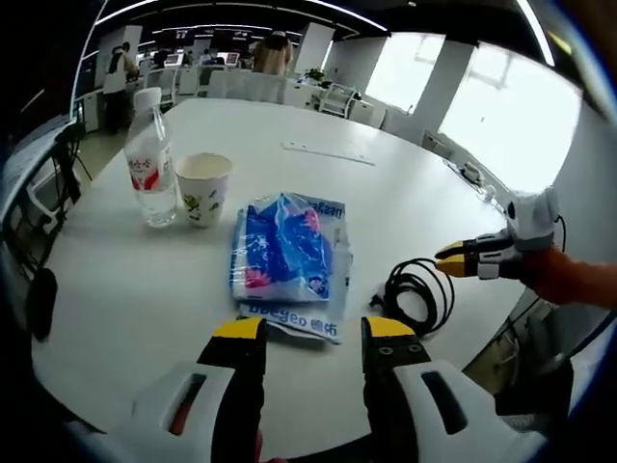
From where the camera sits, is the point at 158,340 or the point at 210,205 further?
the point at 210,205

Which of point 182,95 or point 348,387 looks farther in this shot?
point 182,95

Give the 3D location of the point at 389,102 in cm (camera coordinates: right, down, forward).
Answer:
(144.5, -243.5, 316.6)

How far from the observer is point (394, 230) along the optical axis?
367mm

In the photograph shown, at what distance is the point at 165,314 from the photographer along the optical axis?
0.150 metres

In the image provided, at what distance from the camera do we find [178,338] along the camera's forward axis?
140 millimetres

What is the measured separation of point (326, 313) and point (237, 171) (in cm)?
29.9

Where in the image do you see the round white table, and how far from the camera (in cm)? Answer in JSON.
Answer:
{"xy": [386, 193], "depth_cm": 47.0}

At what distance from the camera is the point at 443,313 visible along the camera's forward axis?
23.1 cm

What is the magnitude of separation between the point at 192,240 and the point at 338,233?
0.659 feet

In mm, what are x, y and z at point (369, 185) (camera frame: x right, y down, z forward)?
(132, -106, 470)

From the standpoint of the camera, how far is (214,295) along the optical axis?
186 mm

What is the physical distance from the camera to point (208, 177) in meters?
0.191

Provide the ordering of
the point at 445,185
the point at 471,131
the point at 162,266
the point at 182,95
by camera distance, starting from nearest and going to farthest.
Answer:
the point at 162,266 → the point at 445,185 → the point at 471,131 → the point at 182,95

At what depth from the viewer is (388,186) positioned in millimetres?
502

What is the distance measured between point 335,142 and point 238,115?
1.205ft

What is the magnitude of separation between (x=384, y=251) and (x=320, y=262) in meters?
0.130

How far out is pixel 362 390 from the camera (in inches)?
6.04
